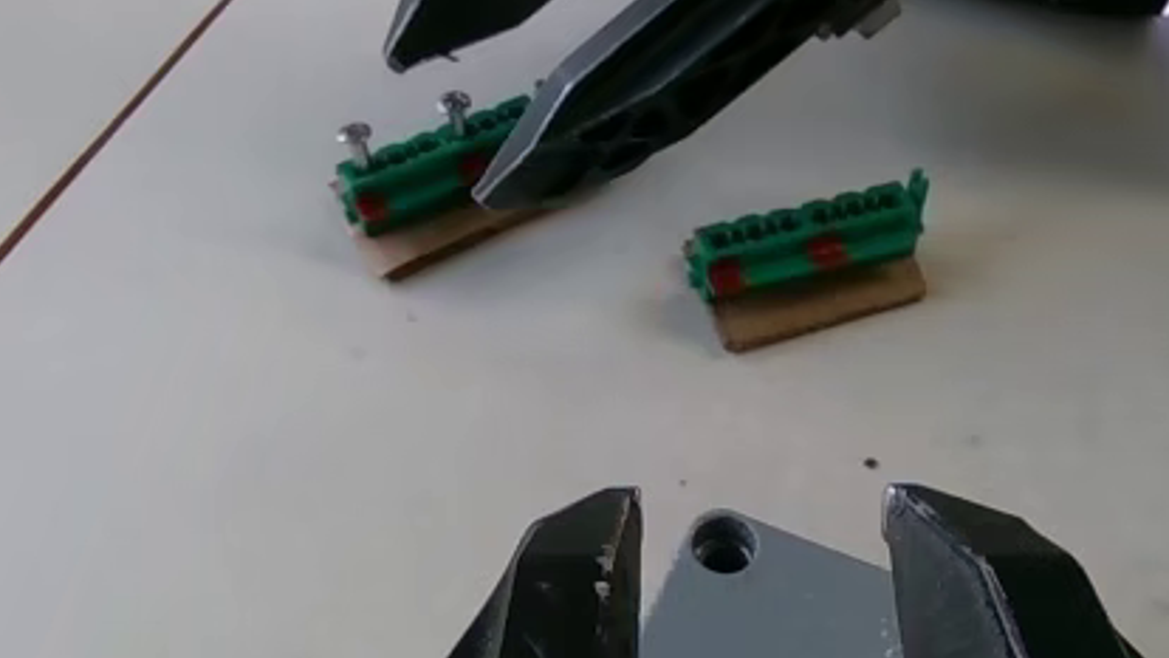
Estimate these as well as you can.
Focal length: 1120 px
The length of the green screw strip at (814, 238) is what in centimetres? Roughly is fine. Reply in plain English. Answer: 5 cm or so.
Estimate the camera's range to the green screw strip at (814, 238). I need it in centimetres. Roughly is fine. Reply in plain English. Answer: 22 cm.
